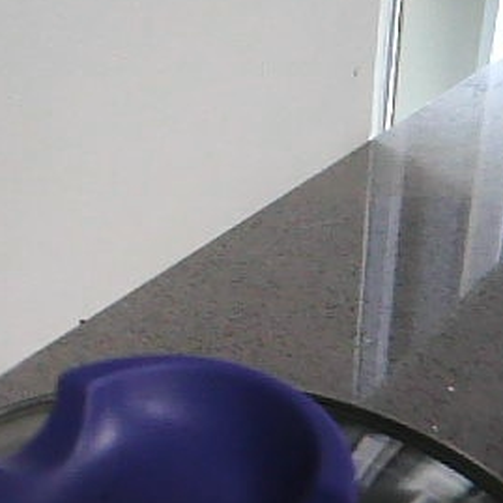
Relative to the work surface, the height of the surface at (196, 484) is 18.9cm.
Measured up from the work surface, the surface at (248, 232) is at 0.0cm.
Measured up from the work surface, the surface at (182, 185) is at 5.3cm.
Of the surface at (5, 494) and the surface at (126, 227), the surface at (126, 227) is lower.
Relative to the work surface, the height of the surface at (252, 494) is 18.9cm.
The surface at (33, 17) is 17.3cm above the work surface.
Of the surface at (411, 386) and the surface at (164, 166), the surface at (411, 386) is lower.
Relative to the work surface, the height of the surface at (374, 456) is 14.9cm.
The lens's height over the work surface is 28.8cm.
